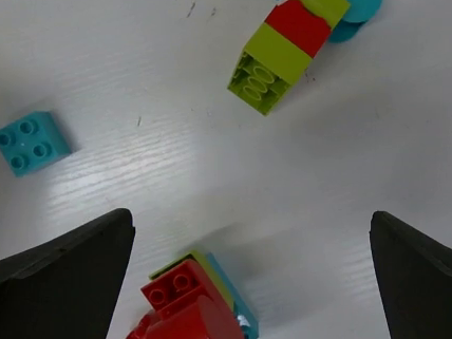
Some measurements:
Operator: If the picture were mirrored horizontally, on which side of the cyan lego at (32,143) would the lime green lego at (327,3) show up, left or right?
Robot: left
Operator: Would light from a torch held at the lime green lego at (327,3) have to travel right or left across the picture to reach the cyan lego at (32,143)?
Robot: left
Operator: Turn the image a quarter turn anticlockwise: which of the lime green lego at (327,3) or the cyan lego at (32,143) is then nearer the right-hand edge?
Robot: the cyan lego
